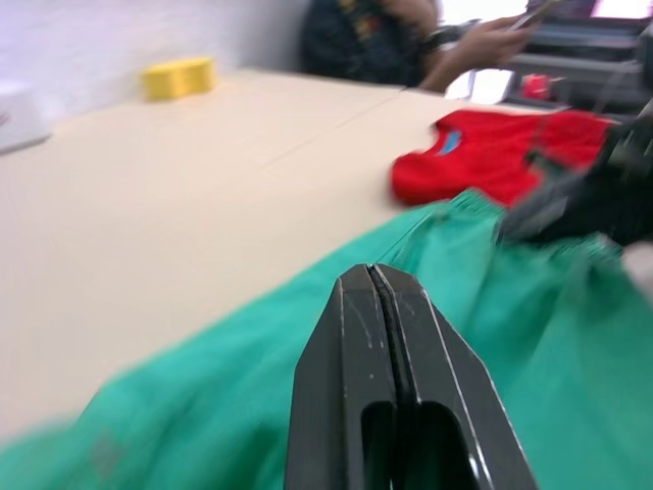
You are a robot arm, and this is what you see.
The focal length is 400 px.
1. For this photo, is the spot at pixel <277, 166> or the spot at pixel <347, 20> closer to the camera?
the spot at pixel <277, 166>
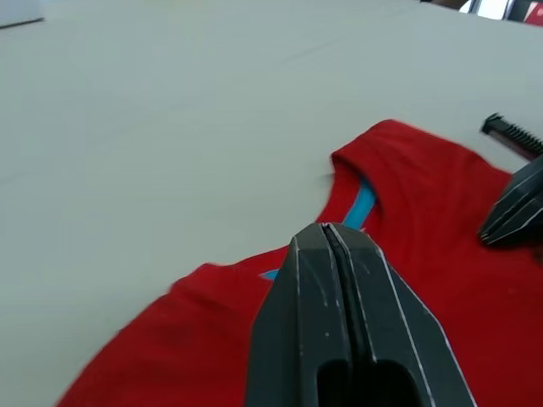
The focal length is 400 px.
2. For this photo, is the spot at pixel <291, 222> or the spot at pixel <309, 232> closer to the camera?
the spot at pixel <309, 232>
